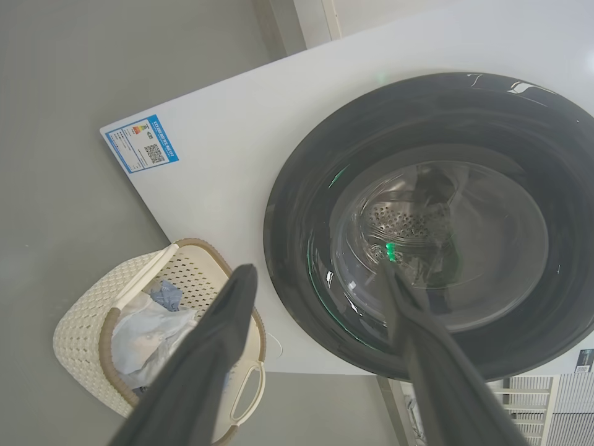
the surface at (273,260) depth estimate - 17.3 inches
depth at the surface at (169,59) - 23.6 inches
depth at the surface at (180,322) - 18.2 inches
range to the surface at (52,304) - 15.4 inches
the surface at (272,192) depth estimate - 15.5 inches
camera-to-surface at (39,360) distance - 14.7 inches
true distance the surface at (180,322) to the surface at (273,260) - 6.4 inches
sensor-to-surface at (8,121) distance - 14.5 inches
